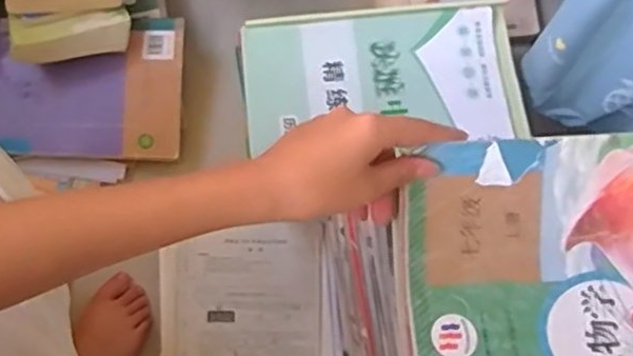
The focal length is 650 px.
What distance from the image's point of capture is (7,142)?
2.639 ft

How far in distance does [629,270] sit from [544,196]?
0.074 m

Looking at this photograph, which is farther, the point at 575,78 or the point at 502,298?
the point at 575,78

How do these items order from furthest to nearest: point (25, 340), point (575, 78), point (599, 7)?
point (575, 78) → point (599, 7) → point (25, 340)

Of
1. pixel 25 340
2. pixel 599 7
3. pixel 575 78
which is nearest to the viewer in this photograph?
pixel 25 340

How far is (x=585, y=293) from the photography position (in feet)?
1.506

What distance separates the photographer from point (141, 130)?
822 mm

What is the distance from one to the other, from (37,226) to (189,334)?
478 mm

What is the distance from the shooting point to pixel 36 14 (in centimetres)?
77.4

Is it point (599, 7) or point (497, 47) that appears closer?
point (599, 7)

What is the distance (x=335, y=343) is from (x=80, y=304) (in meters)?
0.318

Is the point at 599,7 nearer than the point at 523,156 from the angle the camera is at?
No

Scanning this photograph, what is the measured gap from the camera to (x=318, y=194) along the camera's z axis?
15.06 inches

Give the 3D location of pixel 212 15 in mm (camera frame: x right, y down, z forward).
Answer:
(-148, -227, 912)

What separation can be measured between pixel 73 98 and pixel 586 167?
0.615 metres

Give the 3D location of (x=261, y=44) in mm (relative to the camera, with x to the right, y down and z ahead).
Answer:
(-78, -181, 902)

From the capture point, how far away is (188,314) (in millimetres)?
779

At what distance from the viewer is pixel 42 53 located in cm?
77.3

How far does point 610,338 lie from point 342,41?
1.440 feet

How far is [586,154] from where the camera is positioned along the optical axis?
0.447 metres

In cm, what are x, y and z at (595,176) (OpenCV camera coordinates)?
(17.2, 0.0, 45.2)

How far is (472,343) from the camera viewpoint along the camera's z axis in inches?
17.27

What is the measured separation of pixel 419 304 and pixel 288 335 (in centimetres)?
38.3
